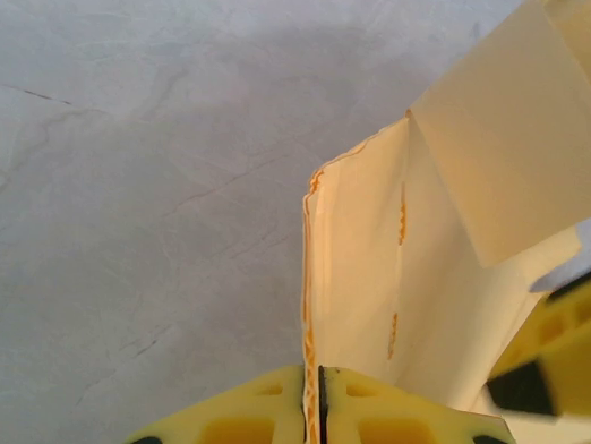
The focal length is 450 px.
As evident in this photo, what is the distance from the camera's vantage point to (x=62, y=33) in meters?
0.207

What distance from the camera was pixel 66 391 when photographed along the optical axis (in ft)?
0.485

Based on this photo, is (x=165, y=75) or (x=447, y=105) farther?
(x=165, y=75)

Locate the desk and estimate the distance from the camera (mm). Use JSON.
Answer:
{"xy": [128, 177], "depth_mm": 189}

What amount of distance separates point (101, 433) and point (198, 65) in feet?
0.568

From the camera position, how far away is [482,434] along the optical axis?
62 mm

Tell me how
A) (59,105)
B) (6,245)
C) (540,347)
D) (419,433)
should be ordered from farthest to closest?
(59,105) > (6,245) > (540,347) > (419,433)

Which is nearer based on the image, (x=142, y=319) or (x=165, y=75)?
(x=142, y=319)

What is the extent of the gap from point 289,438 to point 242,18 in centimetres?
25.0

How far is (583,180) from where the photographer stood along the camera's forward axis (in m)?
0.081

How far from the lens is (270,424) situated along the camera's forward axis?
0.068 m

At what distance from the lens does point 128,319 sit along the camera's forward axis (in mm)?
165

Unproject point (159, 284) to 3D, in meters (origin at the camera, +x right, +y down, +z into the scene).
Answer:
(-0.053, 0.024, 0.175)

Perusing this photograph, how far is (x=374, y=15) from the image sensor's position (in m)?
0.320

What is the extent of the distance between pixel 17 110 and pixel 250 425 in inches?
6.79

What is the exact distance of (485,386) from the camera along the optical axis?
144 mm

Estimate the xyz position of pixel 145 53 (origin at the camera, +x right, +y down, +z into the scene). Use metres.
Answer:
(-0.074, -0.083, 0.221)

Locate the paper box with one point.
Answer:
[410,279]

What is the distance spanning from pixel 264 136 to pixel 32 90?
103 mm
